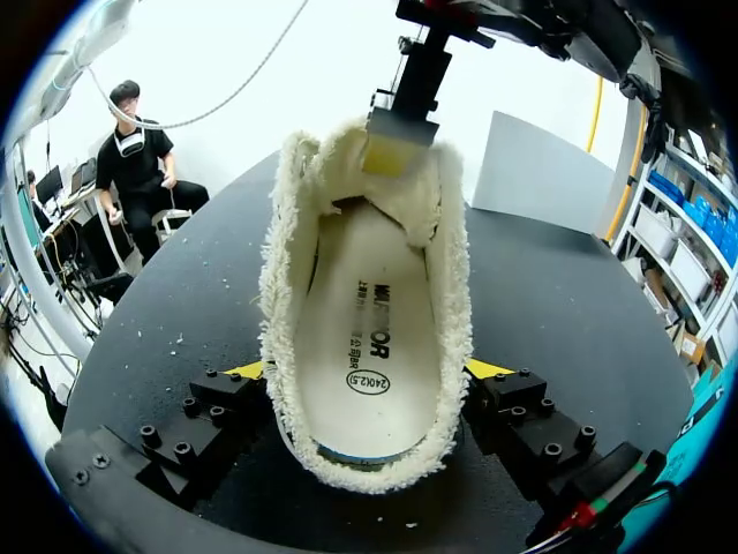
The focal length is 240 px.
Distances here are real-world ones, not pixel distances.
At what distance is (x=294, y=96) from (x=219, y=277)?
1489mm

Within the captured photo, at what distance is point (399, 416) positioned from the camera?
0.077 m

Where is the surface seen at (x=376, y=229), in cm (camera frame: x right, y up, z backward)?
(0.5, 2.6, -14.3)

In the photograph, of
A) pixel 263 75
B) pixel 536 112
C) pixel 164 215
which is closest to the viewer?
pixel 536 112

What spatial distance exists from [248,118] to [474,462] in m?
1.772

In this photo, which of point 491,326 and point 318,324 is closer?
point 318,324

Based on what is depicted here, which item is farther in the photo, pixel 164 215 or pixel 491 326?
pixel 164 215

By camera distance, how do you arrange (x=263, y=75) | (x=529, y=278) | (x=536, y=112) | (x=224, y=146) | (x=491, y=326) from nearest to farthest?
(x=491, y=326)
(x=529, y=278)
(x=536, y=112)
(x=263, y=75)
(x=224, y=146)

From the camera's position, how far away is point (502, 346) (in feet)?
0.450

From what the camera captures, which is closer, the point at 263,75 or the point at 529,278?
the point at 529,278

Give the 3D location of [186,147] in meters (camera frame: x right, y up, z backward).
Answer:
(-1.359, 0.937, -1.248)

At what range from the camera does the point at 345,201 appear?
0.146 metres

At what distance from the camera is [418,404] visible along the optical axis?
0.266 ft

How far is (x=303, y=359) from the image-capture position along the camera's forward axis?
3.69 inches

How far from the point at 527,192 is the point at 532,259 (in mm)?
127

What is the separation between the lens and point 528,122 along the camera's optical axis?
21.7 centimetres

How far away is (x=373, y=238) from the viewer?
0.141m

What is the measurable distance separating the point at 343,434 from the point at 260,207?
26.7cm

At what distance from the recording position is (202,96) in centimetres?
102.5

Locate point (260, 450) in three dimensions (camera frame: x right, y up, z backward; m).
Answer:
(-0.050, -0.082, -0.082)

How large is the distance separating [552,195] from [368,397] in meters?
0.379

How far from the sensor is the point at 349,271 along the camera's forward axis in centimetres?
13.2

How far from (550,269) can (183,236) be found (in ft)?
1.327
